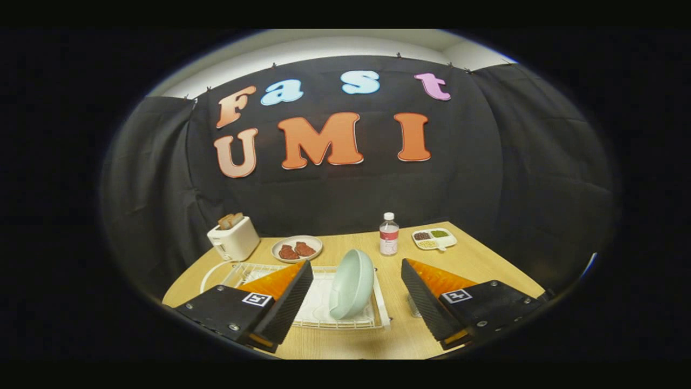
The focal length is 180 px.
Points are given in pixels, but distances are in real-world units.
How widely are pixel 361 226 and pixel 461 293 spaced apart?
0.73 meters

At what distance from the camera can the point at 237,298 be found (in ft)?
0.21

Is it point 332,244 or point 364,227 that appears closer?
point 332,244

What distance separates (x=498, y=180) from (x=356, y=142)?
756 mm

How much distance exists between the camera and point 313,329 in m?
0.27

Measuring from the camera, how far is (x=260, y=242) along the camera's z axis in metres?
0.68

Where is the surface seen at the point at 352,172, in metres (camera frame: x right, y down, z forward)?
(0.011, -0.140, 0.723)

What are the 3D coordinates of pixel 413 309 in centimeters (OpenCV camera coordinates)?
(13.6, 26.3, 29.2)

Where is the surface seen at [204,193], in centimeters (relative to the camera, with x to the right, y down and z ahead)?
(-77.3, -5.2, 71.2)

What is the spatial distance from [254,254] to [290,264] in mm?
174

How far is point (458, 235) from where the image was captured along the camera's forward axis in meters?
0.59

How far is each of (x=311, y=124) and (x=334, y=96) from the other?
0.561 ft

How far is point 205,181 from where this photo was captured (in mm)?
701

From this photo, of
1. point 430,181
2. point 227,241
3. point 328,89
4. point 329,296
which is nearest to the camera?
point 329,296

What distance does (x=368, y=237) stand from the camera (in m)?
0.69

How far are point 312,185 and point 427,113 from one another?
628mm

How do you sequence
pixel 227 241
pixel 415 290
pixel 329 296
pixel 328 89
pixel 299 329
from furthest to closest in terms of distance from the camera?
pixel 328 89 → pixel 227 241 → pixel 329 296 → pixel 299 329 → pixel 415 290

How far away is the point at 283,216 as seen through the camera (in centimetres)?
79.1

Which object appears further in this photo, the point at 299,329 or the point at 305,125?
the point at 305,125

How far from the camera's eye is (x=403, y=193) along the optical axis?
74.4 centimetres

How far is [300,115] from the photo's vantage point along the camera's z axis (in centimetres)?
64.1

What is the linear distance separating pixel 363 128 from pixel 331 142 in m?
0.14
